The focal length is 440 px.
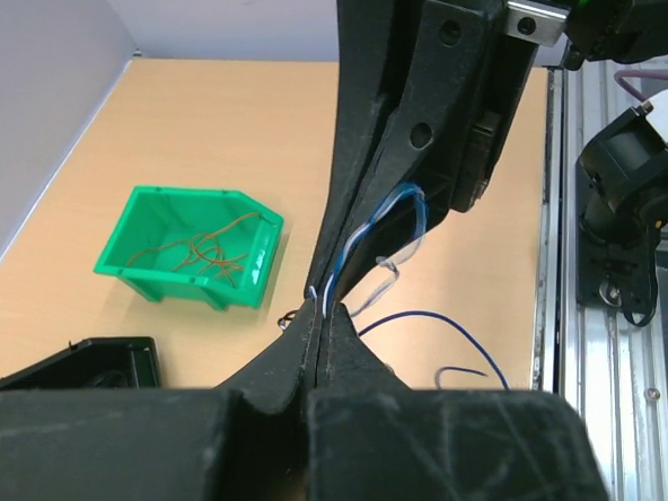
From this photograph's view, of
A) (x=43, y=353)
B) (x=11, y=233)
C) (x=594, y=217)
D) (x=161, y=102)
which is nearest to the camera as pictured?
(x=594, y=217)

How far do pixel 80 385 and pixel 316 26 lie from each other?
1.974 feet

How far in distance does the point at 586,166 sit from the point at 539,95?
9.12 inches

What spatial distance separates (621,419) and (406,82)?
406 millimetres

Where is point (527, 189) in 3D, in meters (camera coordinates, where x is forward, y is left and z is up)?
(0.532, -0.235, 0.075)

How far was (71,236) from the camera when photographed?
0.624 meters

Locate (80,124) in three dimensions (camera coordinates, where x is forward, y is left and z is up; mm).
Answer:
(734, 417, 207)

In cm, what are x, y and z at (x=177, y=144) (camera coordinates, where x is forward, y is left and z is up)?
(67.8, 23.7, 16.0)

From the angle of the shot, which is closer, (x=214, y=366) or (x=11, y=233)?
(x=214, y=366)

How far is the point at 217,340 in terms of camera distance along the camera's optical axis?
505 millimetres

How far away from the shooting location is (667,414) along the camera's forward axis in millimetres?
388

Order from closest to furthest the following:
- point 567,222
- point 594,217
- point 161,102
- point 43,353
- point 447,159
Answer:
point 447,159 → point 594,217 → point 567,222 → point 43,353 → point 161,102

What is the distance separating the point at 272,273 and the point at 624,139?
1.259 feet

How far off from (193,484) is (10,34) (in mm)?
785

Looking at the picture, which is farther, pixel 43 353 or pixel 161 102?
pixel 161 102

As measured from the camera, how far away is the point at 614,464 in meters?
0.377

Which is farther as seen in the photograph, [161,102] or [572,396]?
[161,102]

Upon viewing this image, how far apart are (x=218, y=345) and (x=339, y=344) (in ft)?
1.413

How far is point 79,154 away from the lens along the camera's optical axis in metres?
0.708

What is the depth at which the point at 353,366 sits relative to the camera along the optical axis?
88 millimetres

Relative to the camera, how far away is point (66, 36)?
689mm

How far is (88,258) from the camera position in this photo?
59.8 cm

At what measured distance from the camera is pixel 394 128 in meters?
0.149
